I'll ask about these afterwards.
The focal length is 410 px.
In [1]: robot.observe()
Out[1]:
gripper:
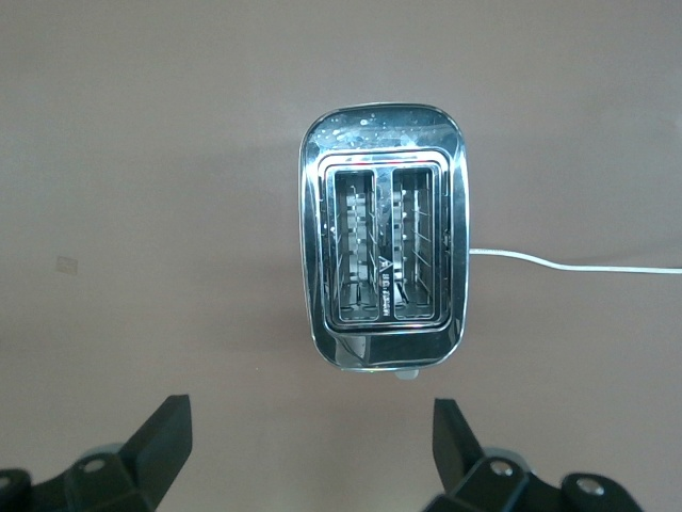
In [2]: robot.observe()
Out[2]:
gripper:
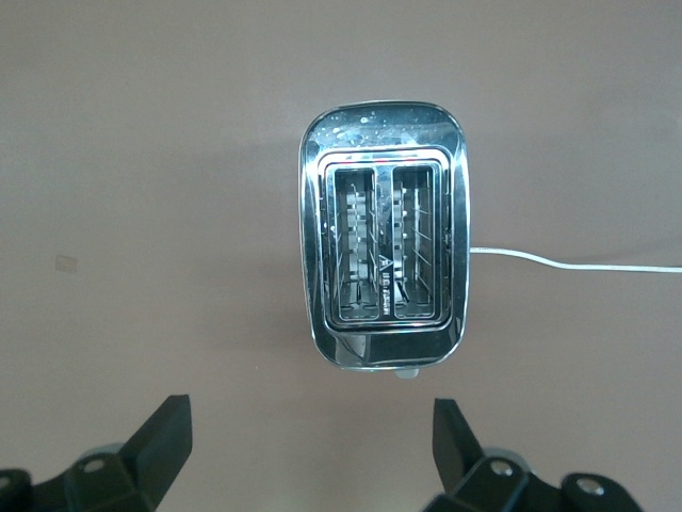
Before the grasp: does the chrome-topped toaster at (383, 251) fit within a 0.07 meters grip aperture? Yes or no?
No.
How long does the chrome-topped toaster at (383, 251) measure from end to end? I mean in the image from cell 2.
0.248 meters.
